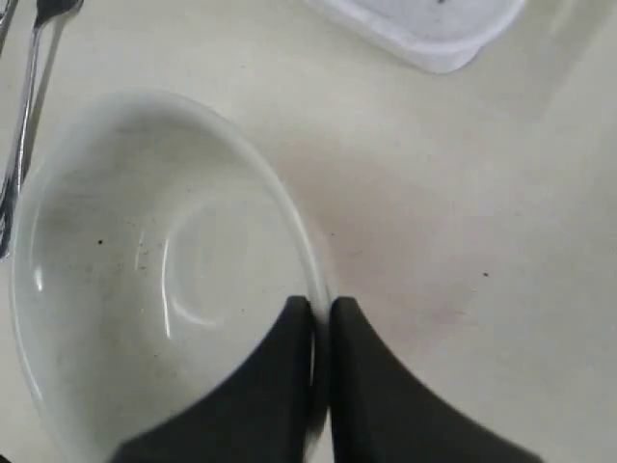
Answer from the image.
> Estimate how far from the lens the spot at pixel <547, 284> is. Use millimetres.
Roughly 190 mm.
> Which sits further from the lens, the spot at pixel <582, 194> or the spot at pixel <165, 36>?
The spot at pixel <165, 36> is further away.
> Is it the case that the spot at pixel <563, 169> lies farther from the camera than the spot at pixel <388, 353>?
yes
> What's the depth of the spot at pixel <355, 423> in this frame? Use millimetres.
The depth is 64 mm.
